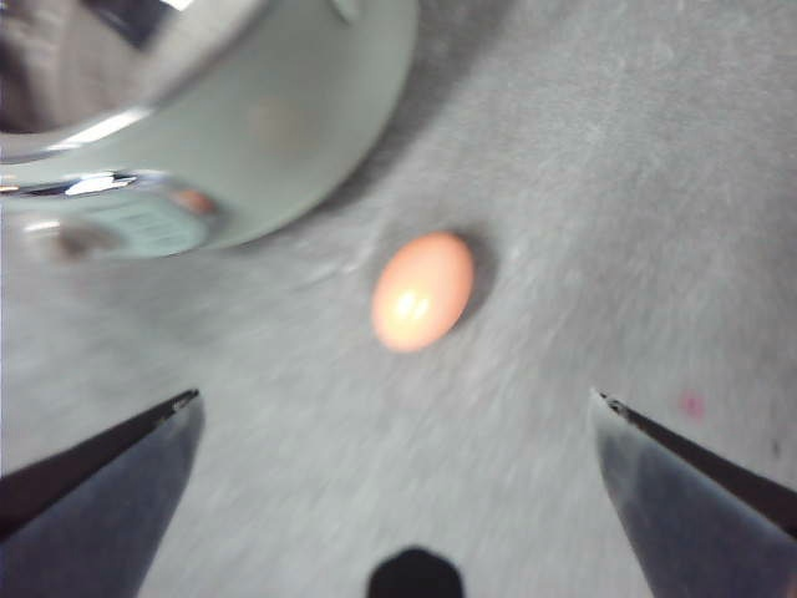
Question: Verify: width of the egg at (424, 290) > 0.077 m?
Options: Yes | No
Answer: No

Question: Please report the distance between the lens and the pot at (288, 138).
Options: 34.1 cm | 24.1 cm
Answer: 24.1 cm

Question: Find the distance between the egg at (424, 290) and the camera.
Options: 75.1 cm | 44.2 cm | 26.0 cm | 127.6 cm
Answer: 26.0 cm

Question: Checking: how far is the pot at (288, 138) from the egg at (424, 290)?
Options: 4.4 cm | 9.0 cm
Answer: 9.0 cm

